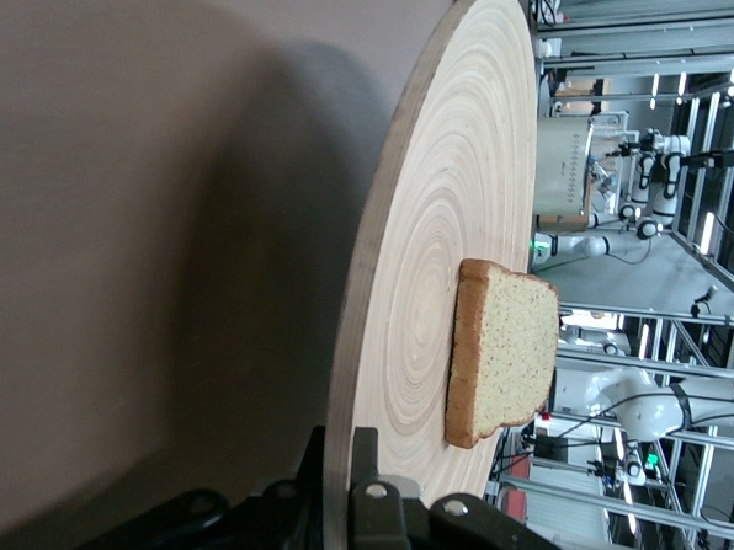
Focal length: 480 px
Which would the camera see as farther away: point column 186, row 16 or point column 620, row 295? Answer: Point column 620, row 295.
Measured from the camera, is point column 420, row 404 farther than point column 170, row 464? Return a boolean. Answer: True
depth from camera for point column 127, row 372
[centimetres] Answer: 13.1 cm.
